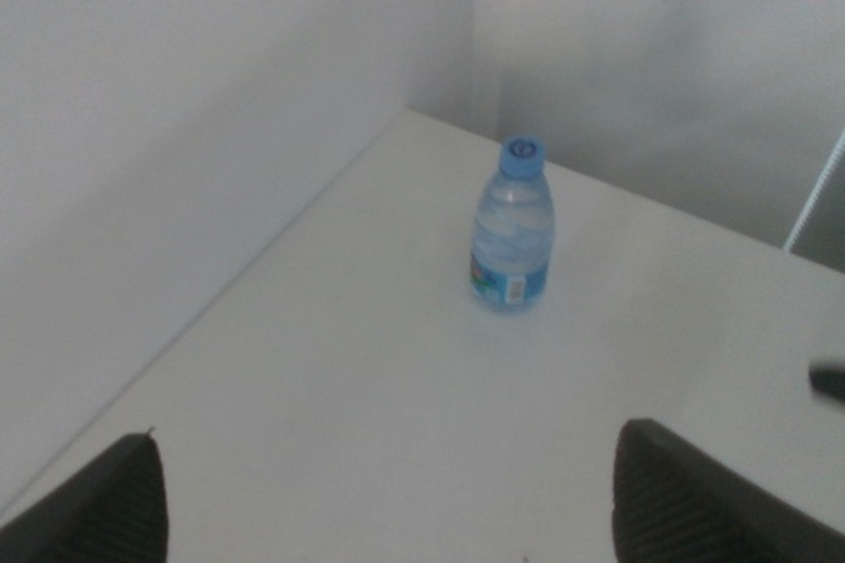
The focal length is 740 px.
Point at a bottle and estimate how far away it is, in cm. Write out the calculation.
Position in the image: (515, 209)
Edges: (474, 219), (552, 226)
Size in the image = sqrt((552 - 474)**2 + (226 - 219)**2) = 78 px
Actual size ~ 5.8 cm
Distance from the camera = focal length * actual size / size in the image = 740 * 5.8 / 78 = 55.0 cm
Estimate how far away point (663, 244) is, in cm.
66.0
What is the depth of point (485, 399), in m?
0.588
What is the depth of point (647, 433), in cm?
10.9
